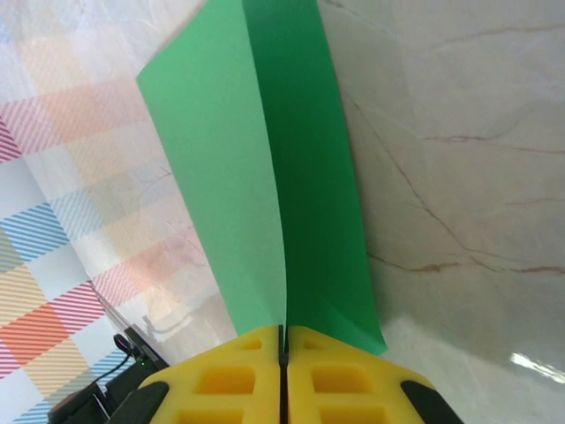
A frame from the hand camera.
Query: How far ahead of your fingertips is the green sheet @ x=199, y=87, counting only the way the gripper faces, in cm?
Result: 5 centimeters or so.
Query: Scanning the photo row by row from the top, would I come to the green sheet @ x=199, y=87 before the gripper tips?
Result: Yes.
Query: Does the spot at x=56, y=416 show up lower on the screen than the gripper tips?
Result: Yes.
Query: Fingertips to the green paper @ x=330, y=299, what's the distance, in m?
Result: It measures 0.02 meters.
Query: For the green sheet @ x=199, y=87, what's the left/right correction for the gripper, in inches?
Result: Best guess: 1 inch left.
